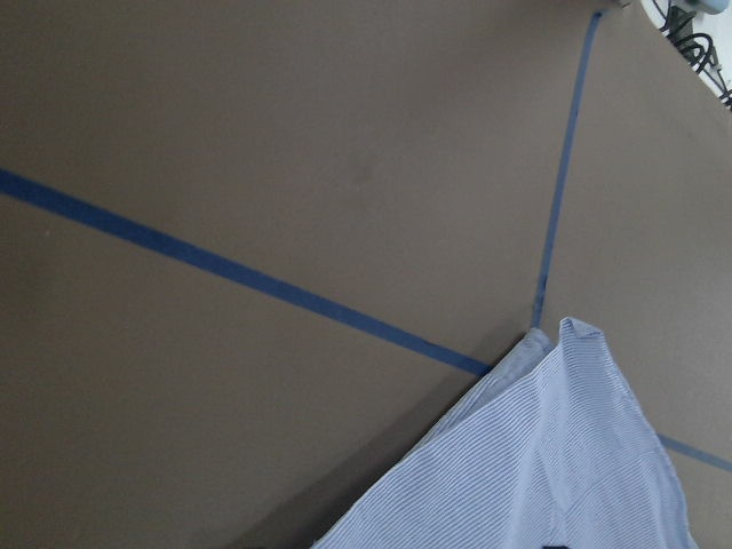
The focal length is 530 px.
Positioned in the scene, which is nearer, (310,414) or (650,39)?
(310,414)

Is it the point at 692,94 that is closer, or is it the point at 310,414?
the point at 310,414

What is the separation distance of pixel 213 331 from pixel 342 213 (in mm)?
100

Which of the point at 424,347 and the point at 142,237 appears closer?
the point at 142,237

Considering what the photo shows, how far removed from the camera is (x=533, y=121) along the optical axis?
41.5cm

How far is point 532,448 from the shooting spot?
380 mm

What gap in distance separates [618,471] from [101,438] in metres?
0.387

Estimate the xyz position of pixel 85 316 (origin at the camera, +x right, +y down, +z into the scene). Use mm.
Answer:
(-124, 17, 233)

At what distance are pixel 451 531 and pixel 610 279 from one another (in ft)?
0.821

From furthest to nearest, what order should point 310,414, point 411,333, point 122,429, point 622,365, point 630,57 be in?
point 630,57 > point 622,365 > point 411,333 > point 310,414 > point 122,429

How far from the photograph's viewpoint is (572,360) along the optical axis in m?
0.412

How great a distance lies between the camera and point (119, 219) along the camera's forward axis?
24.3 cm

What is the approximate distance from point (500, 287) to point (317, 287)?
14.5 centimetres

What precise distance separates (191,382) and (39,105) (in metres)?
0.140

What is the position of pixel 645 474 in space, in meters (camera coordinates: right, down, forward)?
(0.238, 0.167, 0.452)

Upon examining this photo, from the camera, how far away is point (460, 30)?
0.378 m

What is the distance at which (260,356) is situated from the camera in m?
0.276

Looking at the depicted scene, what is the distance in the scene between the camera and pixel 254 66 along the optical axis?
28.7 cm

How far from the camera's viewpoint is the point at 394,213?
13.02 inches

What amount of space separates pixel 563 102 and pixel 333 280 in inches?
10.58

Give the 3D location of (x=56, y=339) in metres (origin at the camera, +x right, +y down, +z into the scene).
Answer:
(-0.132, 0.026, 0.227)

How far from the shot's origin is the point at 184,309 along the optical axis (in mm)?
257

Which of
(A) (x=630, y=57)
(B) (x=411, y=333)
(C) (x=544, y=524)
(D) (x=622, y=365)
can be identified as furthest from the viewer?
(A) (x=630, y=57)
